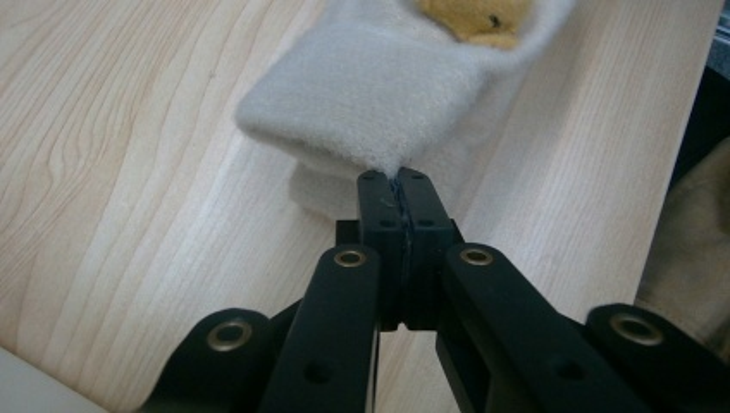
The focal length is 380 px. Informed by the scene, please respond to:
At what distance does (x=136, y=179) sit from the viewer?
7.26 inches

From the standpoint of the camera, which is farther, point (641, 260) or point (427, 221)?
point (641, 260)

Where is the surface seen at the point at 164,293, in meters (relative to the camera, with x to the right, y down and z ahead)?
(-0.092, 0.040, 0.170)

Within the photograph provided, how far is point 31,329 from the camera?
0.548ft

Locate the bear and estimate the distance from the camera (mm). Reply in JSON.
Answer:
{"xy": [477, 19], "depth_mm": 168}

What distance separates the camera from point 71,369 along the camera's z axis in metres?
0.162

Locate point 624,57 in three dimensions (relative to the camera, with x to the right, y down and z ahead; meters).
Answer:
(0.137, -0.079, 0.197)

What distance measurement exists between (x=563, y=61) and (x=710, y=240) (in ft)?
0.376

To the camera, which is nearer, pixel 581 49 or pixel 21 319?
pixel 21 319

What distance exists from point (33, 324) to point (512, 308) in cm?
20.7

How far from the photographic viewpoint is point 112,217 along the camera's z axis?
0.590 ft

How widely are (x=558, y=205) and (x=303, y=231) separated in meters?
0.122

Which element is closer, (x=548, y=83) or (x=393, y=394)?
(x=393, y=394)

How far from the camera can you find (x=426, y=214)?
0.089m

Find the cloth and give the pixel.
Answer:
(379, 95)

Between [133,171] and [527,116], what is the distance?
0.200 metres

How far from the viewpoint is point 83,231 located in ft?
0.585

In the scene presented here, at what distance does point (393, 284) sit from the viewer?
0.279ft

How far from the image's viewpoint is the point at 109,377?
0.161 m
